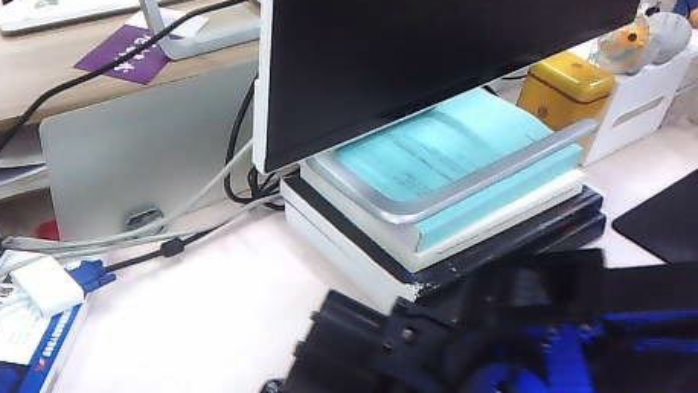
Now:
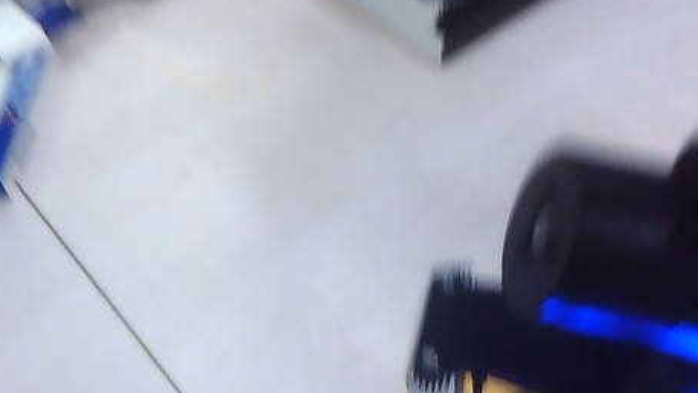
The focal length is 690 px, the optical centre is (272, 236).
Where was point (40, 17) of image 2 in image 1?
[80, 277]
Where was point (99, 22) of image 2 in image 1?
[130, 282]
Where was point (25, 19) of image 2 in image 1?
[67, 278]
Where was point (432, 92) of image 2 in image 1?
hidden
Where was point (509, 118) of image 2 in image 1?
hidden
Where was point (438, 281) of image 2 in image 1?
moved
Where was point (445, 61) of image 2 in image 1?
hidden
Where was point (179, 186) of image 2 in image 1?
out of view
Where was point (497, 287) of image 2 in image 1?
moved
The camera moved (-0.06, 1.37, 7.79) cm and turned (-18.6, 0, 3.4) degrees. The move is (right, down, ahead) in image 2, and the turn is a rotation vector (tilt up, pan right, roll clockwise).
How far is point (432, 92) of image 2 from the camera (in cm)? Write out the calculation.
Same point in image 1: hidden, so can't triangulate
Depth by eye: about 55.5 cm
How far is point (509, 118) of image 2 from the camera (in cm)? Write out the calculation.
Same point in image 1: hidden, so can't triangulate
Depth by eye: about 54.0 cm
